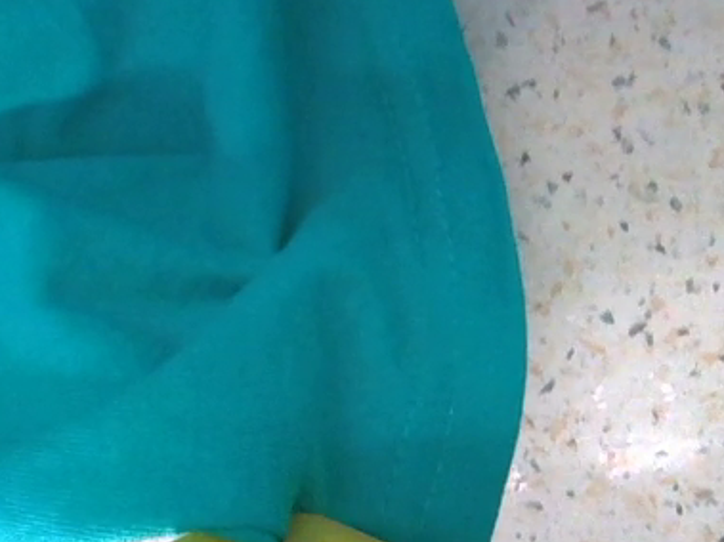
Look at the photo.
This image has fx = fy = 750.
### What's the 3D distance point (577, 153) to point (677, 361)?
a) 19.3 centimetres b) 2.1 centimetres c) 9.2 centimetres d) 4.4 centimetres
d) 4.4 centimetres

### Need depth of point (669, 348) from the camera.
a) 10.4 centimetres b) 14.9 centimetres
b) 14.9 centimetres

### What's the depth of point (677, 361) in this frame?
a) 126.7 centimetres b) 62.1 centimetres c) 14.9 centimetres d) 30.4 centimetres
c) 14.9 centimetres

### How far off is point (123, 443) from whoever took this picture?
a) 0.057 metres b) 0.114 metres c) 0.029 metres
b) 0.114 metres

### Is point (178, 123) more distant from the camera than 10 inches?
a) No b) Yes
a) No

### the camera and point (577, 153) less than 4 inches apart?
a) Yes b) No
b) No

